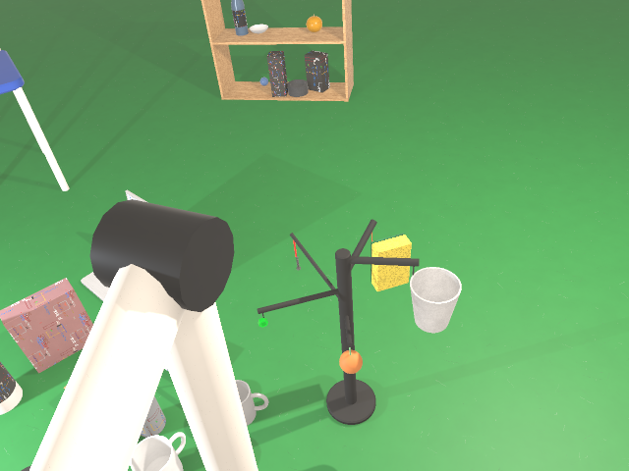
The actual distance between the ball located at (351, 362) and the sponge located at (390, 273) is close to 208 mm.
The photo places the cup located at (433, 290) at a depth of 925 mm.
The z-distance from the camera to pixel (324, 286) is 1523 mm.
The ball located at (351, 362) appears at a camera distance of 916 mm.
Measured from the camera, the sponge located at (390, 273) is 1026 mm away.
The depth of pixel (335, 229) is 1722 mm.
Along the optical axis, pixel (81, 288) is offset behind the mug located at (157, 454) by 455 mm.
